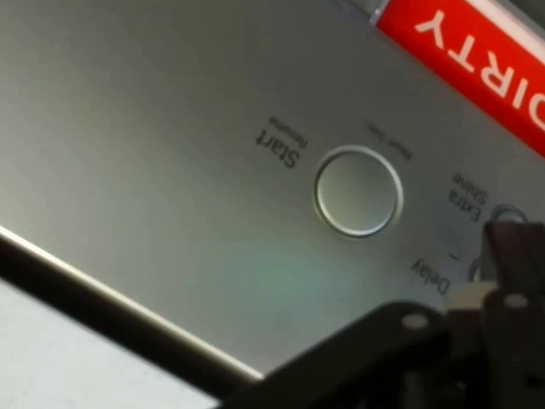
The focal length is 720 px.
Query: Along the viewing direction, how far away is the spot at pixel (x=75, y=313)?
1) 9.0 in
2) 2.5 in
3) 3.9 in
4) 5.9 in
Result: 4) 5.9 in
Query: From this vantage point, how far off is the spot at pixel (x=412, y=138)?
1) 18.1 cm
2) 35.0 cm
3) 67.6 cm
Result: 1) 18.1 cm
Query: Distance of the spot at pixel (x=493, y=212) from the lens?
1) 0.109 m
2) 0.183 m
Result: 2) 0.183 m
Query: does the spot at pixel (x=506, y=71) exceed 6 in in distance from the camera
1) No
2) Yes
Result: 2) Yes
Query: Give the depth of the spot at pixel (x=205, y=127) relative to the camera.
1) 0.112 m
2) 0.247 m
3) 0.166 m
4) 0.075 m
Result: 3) 0.166 m
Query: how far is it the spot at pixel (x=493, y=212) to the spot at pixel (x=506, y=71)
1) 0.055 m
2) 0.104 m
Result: 1) 0.055 m
